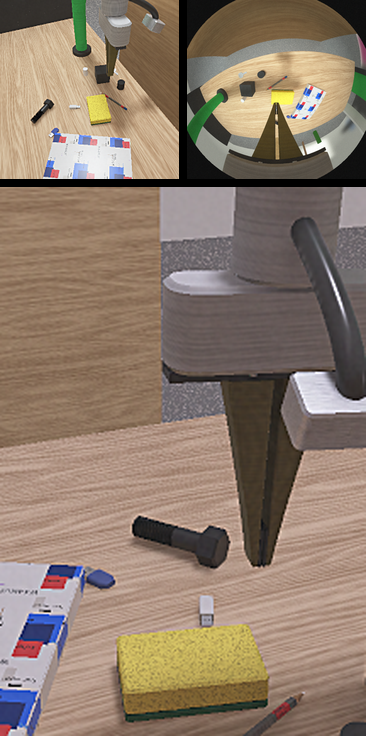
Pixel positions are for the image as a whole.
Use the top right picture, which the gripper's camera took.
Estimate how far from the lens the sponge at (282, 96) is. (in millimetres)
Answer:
256 millimetres.
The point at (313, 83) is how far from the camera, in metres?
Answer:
0.267 metres.
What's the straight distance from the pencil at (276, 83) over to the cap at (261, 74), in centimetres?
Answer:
7.6 centimetres.
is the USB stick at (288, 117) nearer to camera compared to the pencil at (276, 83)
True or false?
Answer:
False.
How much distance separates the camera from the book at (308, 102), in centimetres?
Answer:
28.6 centimetres.
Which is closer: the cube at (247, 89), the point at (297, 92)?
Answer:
The cube at (247, 89).
